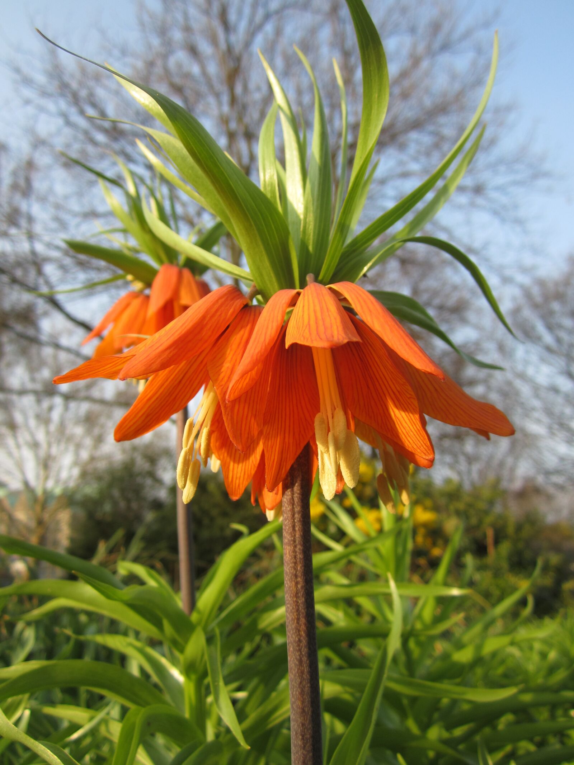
Does the petal with red veins at x=319, y=320 have a width larger than 0.91 centimetres? Answer: Yes
Measure the petal with red veins at x=319, y=320 to the pale yellow stamen at x=333, y=429, straight line. (Unit: cm) Answer: Roughly 4.5 centimetres
what length is the pale yellow stamen at x=333, y=429
(Unit: cm) Answer: Roughly 5.1 centimetres
i need the depth for the pointed green leaf at x=234, y=199
(Unit: cm) Answer: Roughly 23.8 centimetres
What's the overall length of the drooping orange petal at x=289, y=407 in cm? Answer: Roughly 5.4 centimetres
